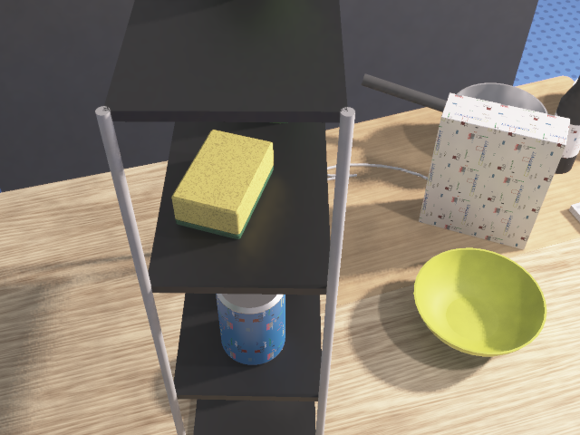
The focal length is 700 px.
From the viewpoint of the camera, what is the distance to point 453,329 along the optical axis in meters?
1.065

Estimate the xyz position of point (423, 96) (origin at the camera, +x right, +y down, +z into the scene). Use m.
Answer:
(0.243, -0.220, 1.283)

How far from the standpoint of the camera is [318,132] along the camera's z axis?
2.478ft

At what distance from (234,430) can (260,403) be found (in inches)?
2.06

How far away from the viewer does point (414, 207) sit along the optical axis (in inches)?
48.80

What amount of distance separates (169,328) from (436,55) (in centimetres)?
105.5

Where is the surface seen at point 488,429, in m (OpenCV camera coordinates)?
(0.269, 0.288, 0.963)

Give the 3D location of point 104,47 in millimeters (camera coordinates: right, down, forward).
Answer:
(-395, -362, 1477)

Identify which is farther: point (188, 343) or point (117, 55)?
point (117, 55)

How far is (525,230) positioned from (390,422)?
397 mm

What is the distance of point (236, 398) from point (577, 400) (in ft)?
1.694

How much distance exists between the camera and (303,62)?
0.506m

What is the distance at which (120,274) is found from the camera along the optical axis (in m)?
1.134

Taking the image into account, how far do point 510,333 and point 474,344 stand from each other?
58 millimetres

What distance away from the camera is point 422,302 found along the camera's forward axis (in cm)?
106.7

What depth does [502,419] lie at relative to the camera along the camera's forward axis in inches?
38.30

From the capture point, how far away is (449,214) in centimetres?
117.7

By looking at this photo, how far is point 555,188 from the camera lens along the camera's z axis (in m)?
1.273

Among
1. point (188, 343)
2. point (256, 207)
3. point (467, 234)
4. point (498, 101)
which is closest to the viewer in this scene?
point (256, 207)

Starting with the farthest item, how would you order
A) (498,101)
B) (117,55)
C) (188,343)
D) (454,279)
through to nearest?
(117,55) > (498,101) > (454,279) > (188,343)

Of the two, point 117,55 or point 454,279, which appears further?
point 117,55

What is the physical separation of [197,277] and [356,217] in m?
0.634
